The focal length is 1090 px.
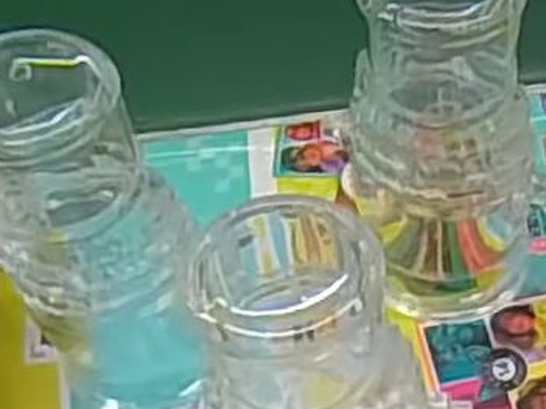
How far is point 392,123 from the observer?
0.38m

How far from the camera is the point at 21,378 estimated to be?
1.578 ft

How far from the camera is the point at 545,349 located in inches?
17.85

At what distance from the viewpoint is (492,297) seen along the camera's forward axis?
468 millimetres

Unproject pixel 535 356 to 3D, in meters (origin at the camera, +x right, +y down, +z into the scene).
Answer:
(0.112, 0.065, 0.453)

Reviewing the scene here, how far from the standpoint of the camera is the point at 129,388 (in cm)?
47.2

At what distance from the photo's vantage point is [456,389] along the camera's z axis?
44.9cm

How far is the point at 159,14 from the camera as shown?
3.443 feet

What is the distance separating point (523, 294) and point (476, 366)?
0.142ft

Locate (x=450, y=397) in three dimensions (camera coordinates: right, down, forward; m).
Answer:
(0.074, 0.081, 0.447)

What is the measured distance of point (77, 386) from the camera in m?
0.47

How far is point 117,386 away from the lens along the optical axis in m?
0.47

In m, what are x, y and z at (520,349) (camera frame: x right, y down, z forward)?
(0.106, 0.062, 0.456)
